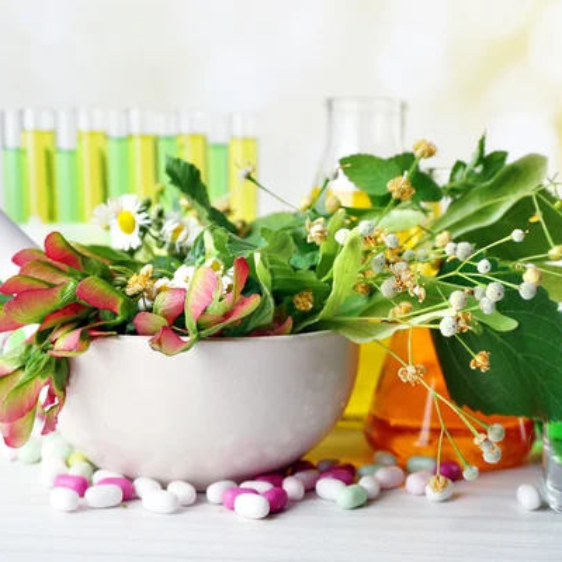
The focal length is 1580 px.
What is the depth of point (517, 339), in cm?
65.4
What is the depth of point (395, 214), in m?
0.710
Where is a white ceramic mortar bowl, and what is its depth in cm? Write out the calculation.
Pixel: (205, 405)
Edges: (59, 419), (351, 388)
Size in the image = √((351 - 59)² + (419 - 388)²) = 294 px
Physical size ≈ 12.0 cm
Distance = focal length · physical size / size in the image = 1580 · 12.0 / 294 = 64.5 cm
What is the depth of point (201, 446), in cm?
65.0
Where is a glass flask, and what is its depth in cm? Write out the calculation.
Pixel: (342, 142)
Edges: (358, 97), (358, 423)
Size in the image = 423 - 97 = 326 px
Physical size ≈ 16.0 cm
Distance = focal length · physical size / size in the image = 1580 · 16.0 / 326 = 77.5 cm
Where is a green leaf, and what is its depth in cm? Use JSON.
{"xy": [514, 364], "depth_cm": 65.6}
